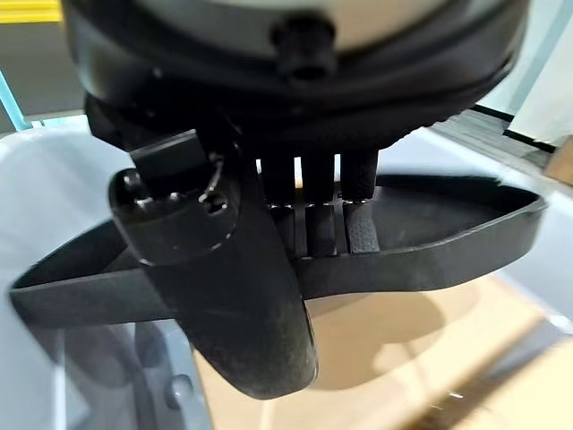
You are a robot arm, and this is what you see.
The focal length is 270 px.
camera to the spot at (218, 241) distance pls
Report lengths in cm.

6.2 cm

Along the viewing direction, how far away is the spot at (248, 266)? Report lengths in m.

0.068 m

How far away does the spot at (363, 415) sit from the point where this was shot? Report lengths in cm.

14.3 cm

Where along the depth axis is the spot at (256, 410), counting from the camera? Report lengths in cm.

14.4 cm

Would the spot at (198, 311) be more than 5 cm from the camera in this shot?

Yes

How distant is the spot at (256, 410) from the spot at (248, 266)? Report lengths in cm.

11.8 cm

